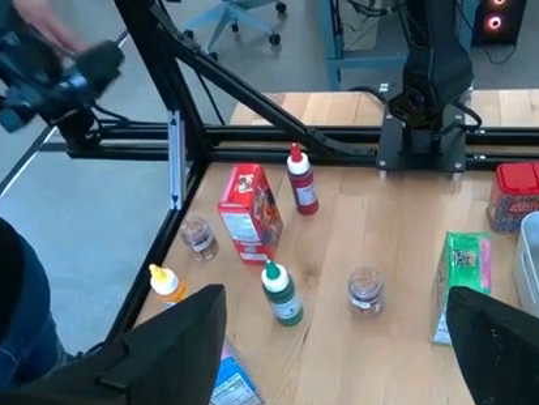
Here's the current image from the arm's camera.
[INFO] the red box at x=248, y=210 side-to-side offset from the gripper axis: left: 0.071m
[INFO] jaw tips to the red box at x=248, y=210 forward along the tool axis: 0.372m
